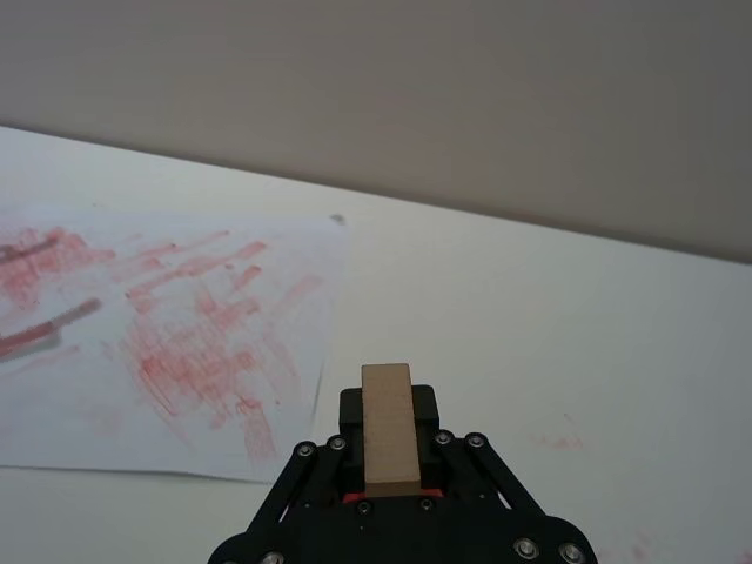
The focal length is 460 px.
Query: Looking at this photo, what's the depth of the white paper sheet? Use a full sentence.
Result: From the viewpoint of this photo, the white paper sheet is 27.0 cm away.
